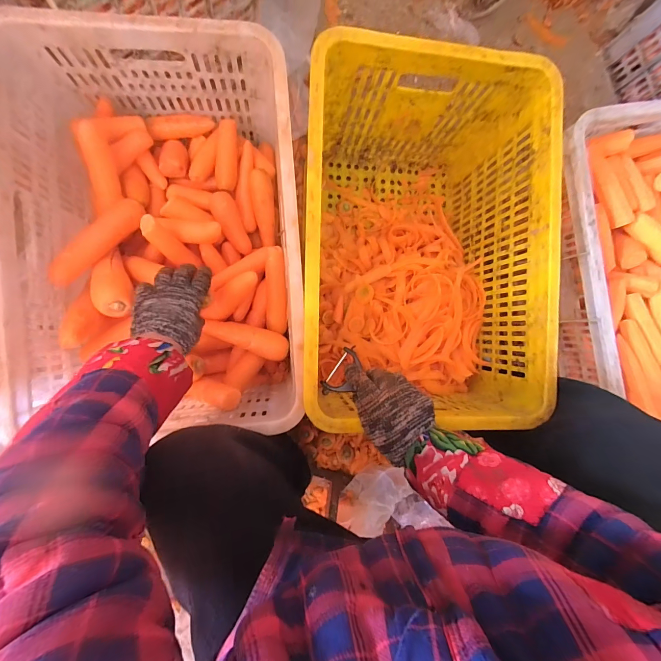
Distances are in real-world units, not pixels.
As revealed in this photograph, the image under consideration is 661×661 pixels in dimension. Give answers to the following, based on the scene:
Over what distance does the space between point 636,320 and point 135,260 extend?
2.734 ft

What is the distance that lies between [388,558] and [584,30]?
123.0 cm

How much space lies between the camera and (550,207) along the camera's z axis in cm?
46.8

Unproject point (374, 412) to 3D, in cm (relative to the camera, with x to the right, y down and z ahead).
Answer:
(5.2, 9.7, 38.6)

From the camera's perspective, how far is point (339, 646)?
0.149 meters

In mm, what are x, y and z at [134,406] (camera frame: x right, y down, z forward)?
(-168, 65, 279)

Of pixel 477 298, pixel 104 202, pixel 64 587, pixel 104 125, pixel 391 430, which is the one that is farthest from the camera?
pixel 477 298

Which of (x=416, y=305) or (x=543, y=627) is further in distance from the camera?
(x=416, y=305)

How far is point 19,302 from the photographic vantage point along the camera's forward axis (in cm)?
40.1

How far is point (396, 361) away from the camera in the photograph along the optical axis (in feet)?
1.938

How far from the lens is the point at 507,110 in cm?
54.0

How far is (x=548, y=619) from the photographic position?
0.543 ft

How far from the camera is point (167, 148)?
0.540 metres

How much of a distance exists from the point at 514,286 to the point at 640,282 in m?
0.218

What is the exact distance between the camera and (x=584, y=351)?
1.840ft

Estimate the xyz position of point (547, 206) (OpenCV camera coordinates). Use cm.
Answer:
(31.4, -17.9, 47.2)

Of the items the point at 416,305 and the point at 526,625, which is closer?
the point at 526,625

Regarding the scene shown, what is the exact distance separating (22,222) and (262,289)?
1.074 ft

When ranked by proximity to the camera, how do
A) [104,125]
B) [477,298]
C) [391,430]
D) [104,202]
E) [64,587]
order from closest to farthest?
1. [64,587]
2. [391,430]
3. [104,125]
4. [104,202]
5. [477,298]

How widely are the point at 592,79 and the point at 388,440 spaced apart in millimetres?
1015

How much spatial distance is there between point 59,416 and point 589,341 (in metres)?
0.703

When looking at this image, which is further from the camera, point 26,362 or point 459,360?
point 459,360

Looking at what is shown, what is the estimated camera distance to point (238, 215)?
564mm
